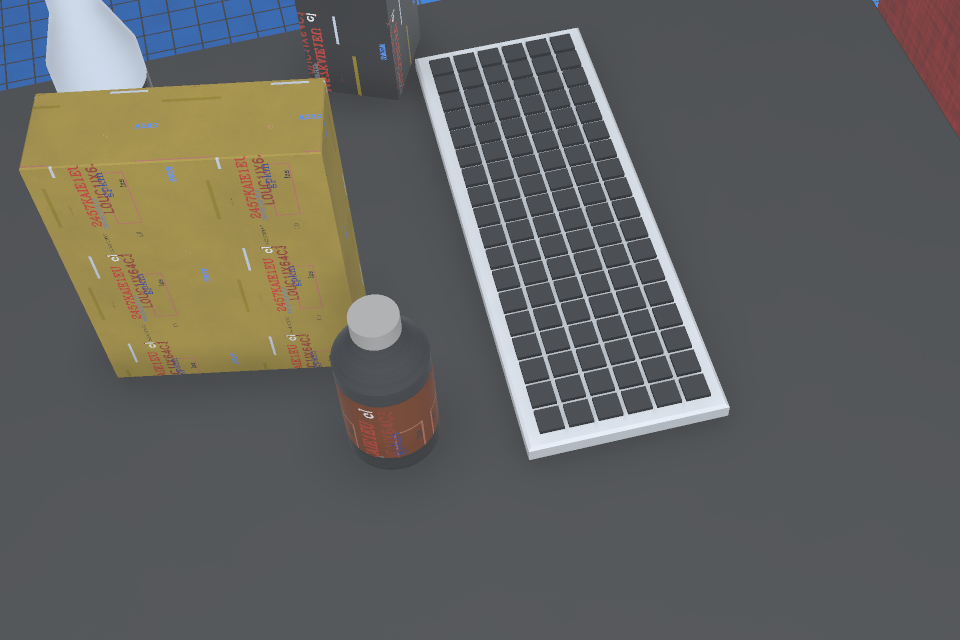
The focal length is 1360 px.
From this vantage point, how far off is the bottle seen at (385, 385) in inches? Return JSON. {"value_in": 30.7}
Which has the lower depth value, the box seen at (199, 222) or the keyboard seen at (565, 247)? Return JSON. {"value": "box"}
Which of the spot at (32, 389) and the spot at (286, 25) is at the front, depth-wise? Return JSON. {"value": "spot at (32, 389)"}
Checking: how far is the spot at (41, 53) from my camera right now in inches? Return JSON. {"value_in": 78.7}
How much distance separates the camera from the spot at (20, 363) in inches? Return JSON. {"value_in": 36.0}
depth from camera for the spot at (124, 193)
Report lengths in inches. Return JSON. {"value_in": 29.7}
